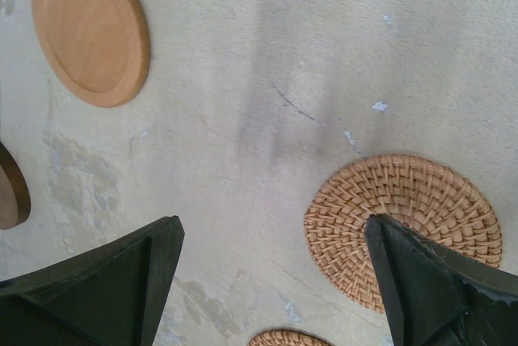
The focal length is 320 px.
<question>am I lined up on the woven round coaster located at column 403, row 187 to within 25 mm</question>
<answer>no</answer>
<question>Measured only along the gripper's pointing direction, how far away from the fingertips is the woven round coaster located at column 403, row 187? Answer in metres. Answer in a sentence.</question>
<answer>The woven round coaster located at column 403, row 187 lies ahead of the gripper tips, along the gripper axis, by 0.018 m.</answer>
